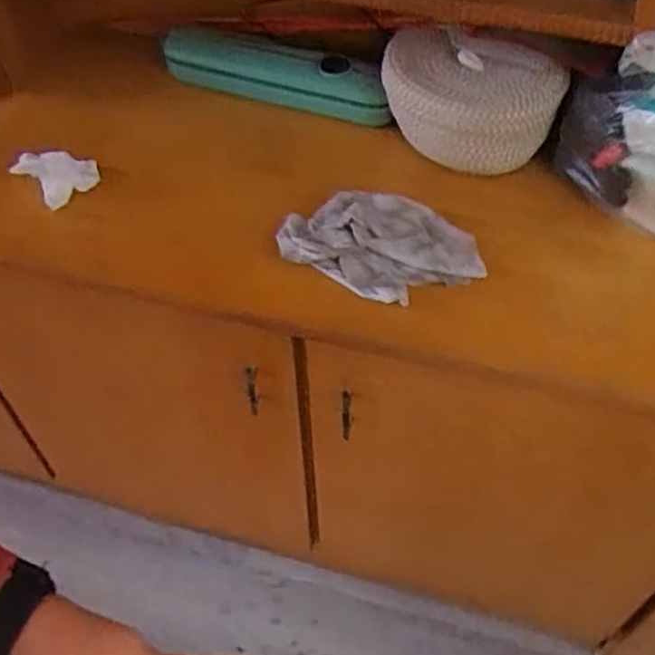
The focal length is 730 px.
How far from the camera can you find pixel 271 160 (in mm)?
858

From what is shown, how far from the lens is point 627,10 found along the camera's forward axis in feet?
2.10

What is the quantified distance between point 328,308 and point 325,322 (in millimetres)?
14

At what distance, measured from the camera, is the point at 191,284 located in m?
0.78

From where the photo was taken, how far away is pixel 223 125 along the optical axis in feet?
2.96

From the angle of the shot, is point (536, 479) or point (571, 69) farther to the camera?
point (536, 479)

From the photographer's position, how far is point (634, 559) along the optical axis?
2.957 ft

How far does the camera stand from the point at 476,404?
74.6 cm

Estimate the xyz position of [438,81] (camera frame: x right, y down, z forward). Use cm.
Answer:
(12.4, -27.6, 79.8)

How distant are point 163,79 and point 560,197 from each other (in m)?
0.57

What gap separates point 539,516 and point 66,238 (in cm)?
65.3

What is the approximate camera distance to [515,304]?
0.71 metres

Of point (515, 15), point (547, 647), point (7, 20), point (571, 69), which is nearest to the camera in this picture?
point (515, 15)

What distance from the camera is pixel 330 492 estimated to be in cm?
109.6

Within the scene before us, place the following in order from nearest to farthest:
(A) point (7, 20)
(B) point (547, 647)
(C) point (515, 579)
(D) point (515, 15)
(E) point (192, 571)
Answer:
(D) point (515, 15) < (A) point (7, 20) < (C) point (515, 579) < (B) point (547, 647) < (E) point (192, 571)

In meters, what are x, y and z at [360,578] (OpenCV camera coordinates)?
(0.058, 0.439, 1.310)

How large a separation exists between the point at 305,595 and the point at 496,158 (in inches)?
34.97

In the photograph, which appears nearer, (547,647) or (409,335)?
(409,335)

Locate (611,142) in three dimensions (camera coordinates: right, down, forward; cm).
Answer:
(28.6, -18.6, 71.0)

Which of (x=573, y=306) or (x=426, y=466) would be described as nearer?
(x=573, y=306)

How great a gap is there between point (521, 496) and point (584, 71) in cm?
49.3

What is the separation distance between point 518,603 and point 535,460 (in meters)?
0.49

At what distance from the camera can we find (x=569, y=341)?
0.69 metres
